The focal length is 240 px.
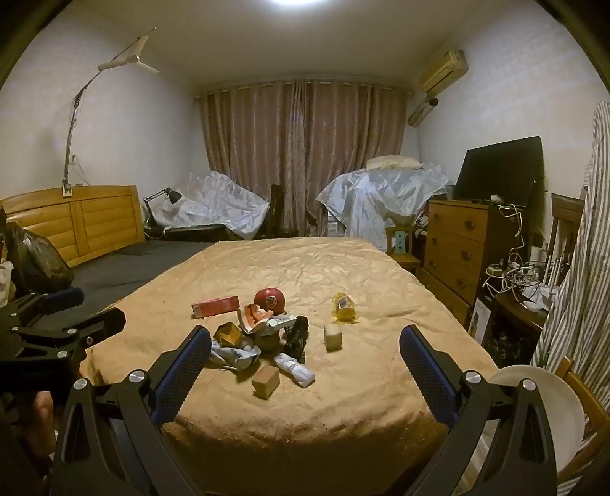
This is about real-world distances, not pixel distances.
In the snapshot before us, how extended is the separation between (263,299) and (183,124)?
114.34 inches

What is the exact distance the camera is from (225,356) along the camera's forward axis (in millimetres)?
383

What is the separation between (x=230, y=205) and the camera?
2.407 metres

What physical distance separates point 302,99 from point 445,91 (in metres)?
1.720

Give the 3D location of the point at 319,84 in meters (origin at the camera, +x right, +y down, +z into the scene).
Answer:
(0.187, -2.252, 2.395)

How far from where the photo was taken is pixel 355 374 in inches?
14.38

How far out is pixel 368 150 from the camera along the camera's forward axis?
2.632 metres

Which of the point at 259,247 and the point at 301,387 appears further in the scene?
the point at 259,247

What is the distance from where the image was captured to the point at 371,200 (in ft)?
6.800

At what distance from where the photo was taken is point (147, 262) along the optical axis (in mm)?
1143

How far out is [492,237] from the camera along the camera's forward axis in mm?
970

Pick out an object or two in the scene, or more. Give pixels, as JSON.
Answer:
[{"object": "black bag", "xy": [34, 260]}, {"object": "white bucket", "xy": [549, 412]}]

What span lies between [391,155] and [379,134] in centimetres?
38.0

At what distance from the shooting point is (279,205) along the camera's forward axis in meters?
2.641

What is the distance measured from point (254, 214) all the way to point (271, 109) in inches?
55.81

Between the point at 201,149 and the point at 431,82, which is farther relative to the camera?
the point at 201,149

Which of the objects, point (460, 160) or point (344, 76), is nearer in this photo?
point (460, 160)

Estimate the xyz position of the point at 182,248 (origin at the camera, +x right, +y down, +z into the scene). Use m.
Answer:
(-0.855, -0.076, 1.484)
